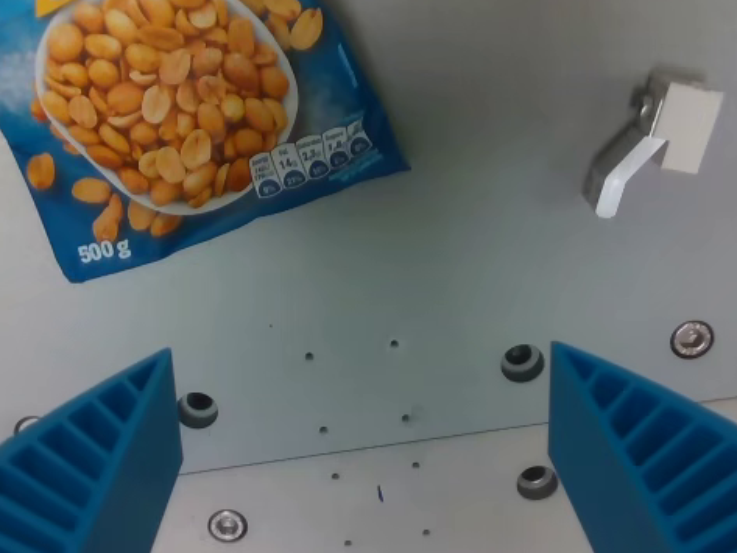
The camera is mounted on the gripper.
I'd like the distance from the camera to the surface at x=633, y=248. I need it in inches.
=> 17.1 inches
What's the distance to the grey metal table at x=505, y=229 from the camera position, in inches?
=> 16.9 inches
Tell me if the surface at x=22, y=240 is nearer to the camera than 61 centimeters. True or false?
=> true
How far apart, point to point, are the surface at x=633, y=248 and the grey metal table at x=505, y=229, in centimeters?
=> 6.0 centimeters
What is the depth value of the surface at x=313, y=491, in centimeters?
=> 49.1 centimeters
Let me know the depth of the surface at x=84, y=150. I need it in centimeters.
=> 38.1 centimeters
